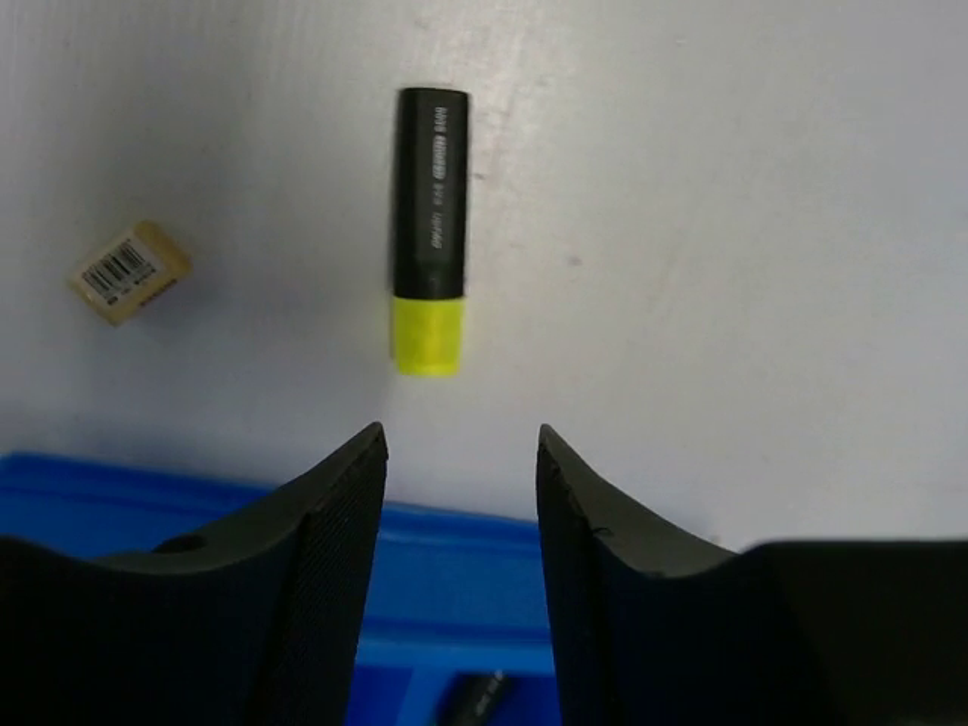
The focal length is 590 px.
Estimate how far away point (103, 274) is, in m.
0.198
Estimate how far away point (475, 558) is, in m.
0.259
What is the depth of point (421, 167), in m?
0.206
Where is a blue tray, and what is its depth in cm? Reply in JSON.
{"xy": [456, 604], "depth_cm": 22.5}
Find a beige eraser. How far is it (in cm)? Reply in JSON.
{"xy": [142, 263], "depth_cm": 19.9}
